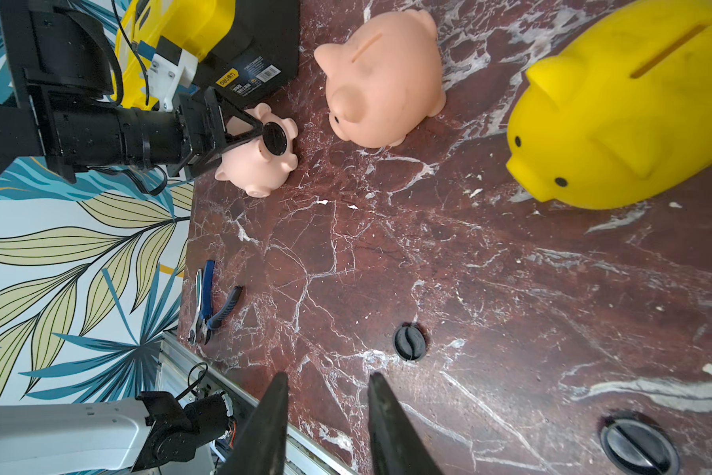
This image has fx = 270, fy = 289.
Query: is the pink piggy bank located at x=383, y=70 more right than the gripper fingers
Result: Yes
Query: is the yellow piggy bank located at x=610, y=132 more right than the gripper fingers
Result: Yes
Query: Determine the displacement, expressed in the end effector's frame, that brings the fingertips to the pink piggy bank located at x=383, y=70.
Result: You'd move 4.8 centimetres right, 10.3 centimetres up and 20.3 centimetres forward.
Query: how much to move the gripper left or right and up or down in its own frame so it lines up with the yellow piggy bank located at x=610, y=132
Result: Shift 14.3 centimetres right and 7.0 centimetres up.
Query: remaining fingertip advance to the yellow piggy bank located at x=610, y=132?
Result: Roughly 8.0 centimetres ahead of the tips.
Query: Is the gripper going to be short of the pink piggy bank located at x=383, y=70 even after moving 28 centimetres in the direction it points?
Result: No
